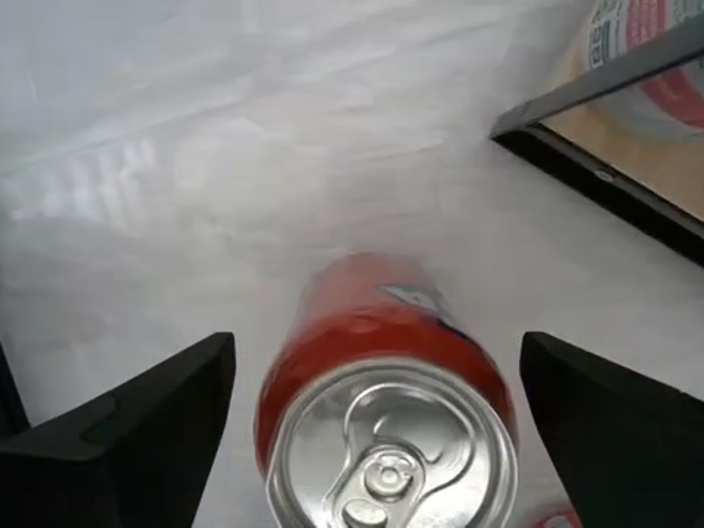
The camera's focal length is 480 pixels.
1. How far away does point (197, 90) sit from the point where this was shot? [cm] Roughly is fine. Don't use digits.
twenty-one centimetres
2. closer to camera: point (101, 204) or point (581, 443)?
point (581, 443)
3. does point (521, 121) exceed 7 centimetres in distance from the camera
yes
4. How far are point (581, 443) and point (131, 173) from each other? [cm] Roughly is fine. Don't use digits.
twenty centimetres
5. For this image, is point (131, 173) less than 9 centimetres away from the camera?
no
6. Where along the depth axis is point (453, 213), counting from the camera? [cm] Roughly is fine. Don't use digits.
twenty-two centimetres
